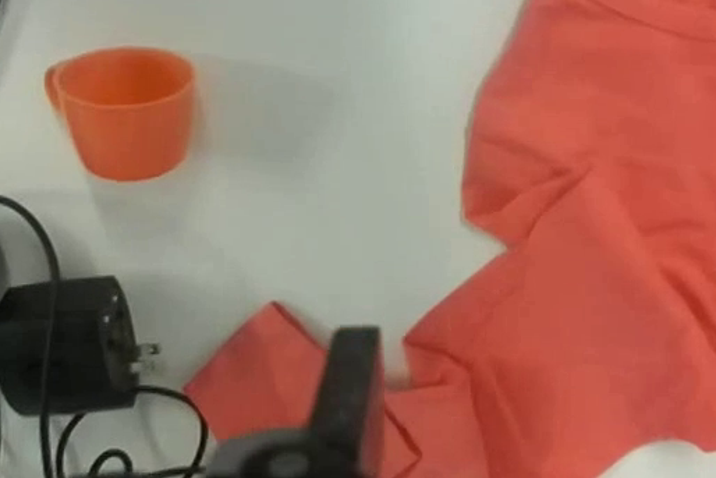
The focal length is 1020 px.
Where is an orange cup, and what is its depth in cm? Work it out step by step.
Position in the image: (124, 116)
Opposite edges: (57, 114), (194, 114)
Size in pixels = 194 - 57 = 137 px
Actual size: about 5.4 cm
Distance from the camera = focal length * actual size / size in pixels = 1020 * 5.4 / 137 = 40.2 cm
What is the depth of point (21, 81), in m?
0.47
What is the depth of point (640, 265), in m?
0.46
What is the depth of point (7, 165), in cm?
48.2
